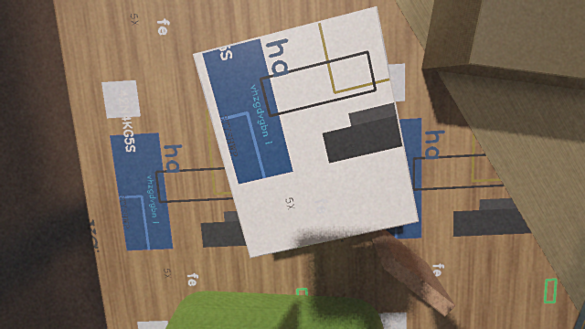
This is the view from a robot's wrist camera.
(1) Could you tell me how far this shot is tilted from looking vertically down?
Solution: about 12 degrees
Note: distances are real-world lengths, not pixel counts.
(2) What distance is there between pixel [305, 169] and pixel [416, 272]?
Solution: about 8.5 cm
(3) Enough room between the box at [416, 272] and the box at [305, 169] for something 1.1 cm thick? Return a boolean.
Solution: true
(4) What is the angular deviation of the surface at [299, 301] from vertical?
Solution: about 0 degrees
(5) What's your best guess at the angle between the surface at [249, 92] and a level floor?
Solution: about 0 degrees
